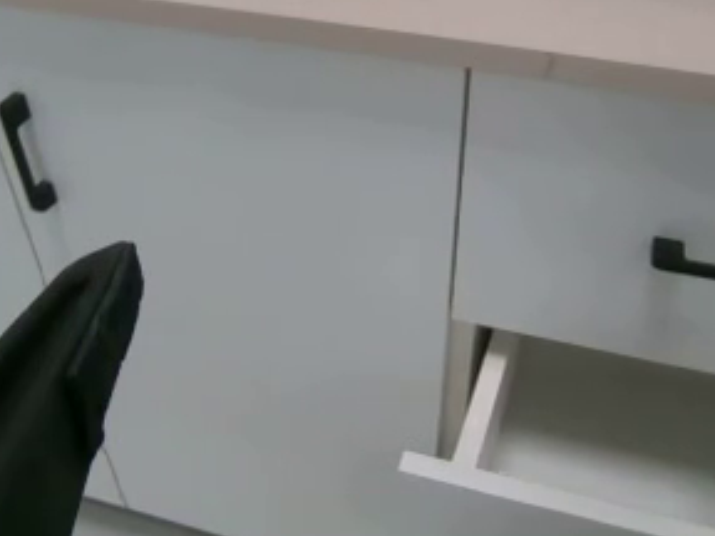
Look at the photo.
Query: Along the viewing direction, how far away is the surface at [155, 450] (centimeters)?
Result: 87.7 cm.
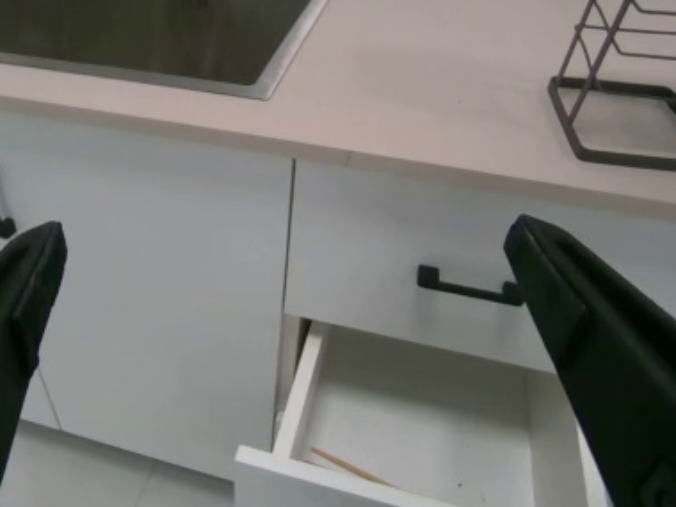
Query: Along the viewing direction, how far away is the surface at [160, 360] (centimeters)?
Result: 76.7 cm.
